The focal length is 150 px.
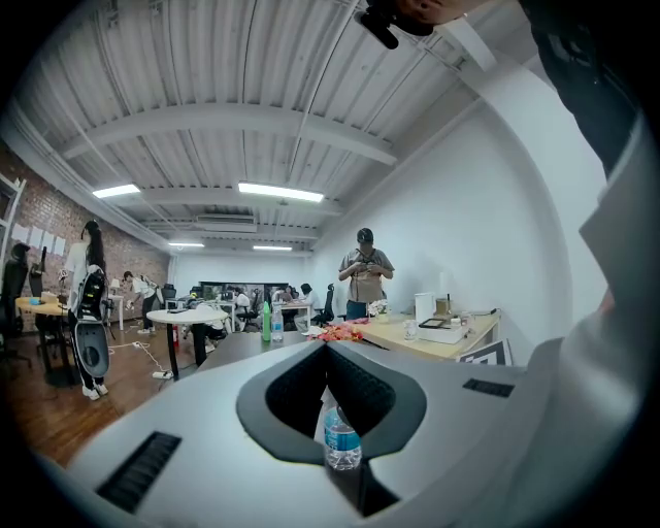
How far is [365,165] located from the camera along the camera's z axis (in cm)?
243.0

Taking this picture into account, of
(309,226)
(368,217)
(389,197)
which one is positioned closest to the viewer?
(389,197)

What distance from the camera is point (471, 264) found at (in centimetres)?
120.1

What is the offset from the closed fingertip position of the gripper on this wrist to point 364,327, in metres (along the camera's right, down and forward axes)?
(0.275, 0.461, 1.055)

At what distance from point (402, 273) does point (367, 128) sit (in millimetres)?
2069

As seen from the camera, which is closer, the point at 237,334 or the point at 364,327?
the point at 237,334

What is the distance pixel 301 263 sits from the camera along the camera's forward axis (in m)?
5.537

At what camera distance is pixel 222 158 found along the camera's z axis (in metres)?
1.911

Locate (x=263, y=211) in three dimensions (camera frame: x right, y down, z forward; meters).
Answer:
(-1.716, -1.339, 3.786)

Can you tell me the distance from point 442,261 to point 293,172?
2.685 metres

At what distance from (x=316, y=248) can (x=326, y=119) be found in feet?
13.163

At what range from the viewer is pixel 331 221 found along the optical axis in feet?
13.858

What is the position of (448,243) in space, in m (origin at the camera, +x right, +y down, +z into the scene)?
(1.293, -0.207, 1.440)

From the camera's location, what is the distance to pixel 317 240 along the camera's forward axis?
5237 millimetres

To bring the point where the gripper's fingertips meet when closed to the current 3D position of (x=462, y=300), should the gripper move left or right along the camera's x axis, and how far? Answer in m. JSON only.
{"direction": "right", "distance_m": 1.353}

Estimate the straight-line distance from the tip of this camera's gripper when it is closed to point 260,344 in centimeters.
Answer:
89.4

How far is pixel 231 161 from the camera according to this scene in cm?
202.0

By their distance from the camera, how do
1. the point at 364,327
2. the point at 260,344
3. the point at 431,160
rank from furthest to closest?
the point at 431,160 → the point at 364,327 → the point at 260,344

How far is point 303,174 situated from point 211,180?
1.798 metres

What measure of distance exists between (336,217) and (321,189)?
0.978 metres

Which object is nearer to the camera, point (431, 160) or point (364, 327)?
point (364, 327)

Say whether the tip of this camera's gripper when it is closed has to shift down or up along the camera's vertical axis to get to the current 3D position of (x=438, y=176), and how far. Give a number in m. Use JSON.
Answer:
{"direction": "up", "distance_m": 1.059}

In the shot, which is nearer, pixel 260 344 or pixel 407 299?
pixel 260 344

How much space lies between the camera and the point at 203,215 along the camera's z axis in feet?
10.240

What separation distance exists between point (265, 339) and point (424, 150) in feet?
8.530

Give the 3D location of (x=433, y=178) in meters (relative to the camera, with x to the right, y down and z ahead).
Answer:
(1.253, -1.008, 1.521)

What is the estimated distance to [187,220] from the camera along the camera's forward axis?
315.8 centimetres
